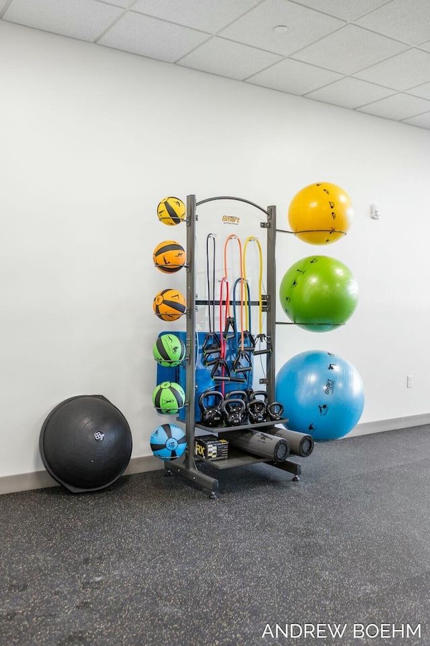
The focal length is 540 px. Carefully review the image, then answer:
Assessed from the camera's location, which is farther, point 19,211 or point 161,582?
point 19,211

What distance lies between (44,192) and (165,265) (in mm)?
953

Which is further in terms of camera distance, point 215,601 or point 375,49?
point 375,49

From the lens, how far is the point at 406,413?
551 centimetres

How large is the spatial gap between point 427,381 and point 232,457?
2.97 m

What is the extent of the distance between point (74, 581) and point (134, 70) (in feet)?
10.7

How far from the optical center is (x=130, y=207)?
12.6 ft

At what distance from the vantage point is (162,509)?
315cm

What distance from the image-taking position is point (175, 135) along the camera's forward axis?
4000mm

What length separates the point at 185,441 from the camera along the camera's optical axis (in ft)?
11.6

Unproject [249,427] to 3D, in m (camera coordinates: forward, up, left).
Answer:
(3.61, -0.70, -0.23)

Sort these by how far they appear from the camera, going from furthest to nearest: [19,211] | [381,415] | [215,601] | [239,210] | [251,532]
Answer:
[381,415]
[239,210]
[19,211]
[251,532]
[215,601]

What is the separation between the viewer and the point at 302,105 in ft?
15.4

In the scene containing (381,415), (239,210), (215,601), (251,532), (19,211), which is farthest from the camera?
(381,415)

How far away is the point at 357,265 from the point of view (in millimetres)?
5082

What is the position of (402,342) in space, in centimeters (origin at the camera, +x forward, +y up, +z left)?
(545, -19, -190)

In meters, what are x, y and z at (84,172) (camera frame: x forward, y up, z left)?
(3.65, 1.02, 0.89)

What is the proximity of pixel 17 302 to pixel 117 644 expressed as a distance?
2204 millimetres

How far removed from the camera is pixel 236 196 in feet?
14.1

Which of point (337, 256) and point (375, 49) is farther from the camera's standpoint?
point (337, 256)

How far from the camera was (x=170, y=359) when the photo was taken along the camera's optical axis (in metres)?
3.43

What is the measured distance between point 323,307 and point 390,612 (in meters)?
1.99

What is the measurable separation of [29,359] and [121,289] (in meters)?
0.80
